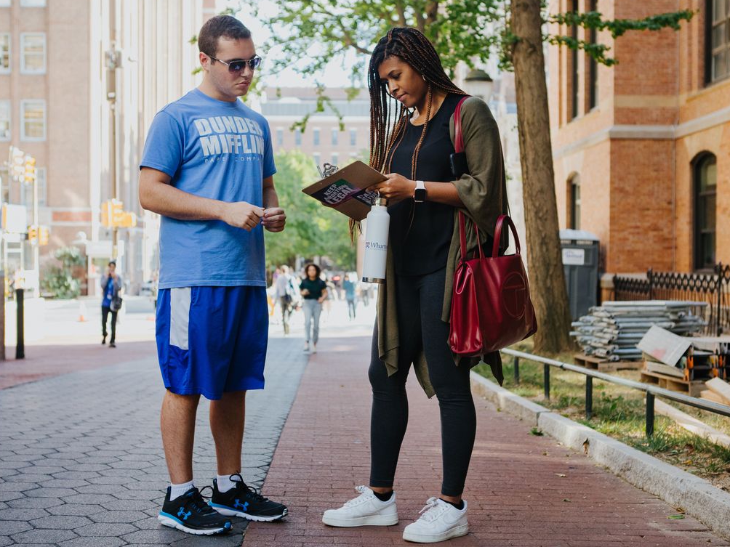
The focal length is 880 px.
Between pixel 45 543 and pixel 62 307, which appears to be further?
pixel 62 307

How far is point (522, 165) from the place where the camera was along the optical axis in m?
12.7

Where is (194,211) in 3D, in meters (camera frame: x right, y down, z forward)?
(-0.70, -0.26, 3.60)

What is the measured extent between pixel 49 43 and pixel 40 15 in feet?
5.71

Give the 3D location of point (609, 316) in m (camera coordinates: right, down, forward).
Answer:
(2.93, 0.51, 10.51)

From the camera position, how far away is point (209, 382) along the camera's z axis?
11.9 feet

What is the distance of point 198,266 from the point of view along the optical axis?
3666mm

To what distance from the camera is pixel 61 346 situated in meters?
18.2

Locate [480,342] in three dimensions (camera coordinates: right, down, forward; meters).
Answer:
(0.46, 0.27, 3.48)

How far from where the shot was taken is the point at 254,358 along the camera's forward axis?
382cm

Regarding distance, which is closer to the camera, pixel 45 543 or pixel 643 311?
pixel 45 543

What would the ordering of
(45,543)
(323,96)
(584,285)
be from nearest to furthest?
(45,543), (584,285), (323,96)

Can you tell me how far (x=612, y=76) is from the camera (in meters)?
19.8

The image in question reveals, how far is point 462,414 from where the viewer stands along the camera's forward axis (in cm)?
366

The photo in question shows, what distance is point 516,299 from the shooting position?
362 centimetres

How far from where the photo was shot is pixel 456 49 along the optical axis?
15.6 m

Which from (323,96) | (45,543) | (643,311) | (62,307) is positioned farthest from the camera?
(62,307)

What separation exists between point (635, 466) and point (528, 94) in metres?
8.11

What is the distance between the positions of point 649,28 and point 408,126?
1093 cm

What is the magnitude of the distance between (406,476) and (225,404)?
165 centimetres

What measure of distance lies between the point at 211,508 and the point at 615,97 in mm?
17793

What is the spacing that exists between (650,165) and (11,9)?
1651 inches

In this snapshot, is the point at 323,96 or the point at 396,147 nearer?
the point at 396,147
